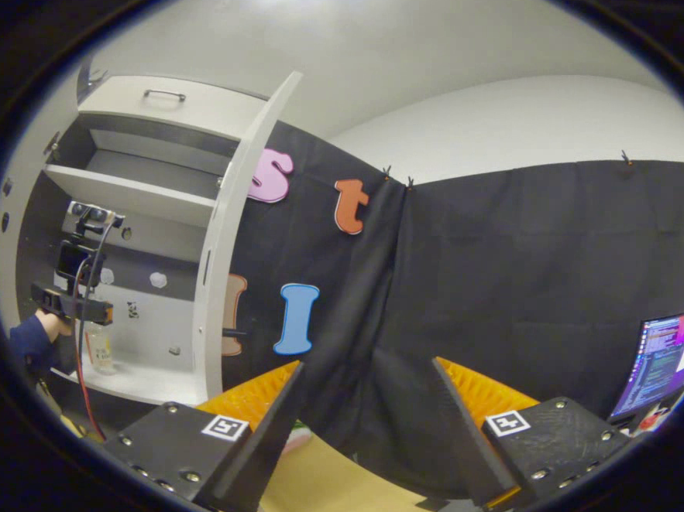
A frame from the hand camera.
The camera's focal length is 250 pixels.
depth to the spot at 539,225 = 652 mm
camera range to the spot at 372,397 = 878 mm
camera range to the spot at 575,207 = 558 mm
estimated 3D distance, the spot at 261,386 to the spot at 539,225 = 925 mm
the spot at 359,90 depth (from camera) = 1708 mm
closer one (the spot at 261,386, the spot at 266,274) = the spot at 261,386
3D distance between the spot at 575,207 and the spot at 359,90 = 1976 mm
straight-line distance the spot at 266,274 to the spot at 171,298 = 330 mm
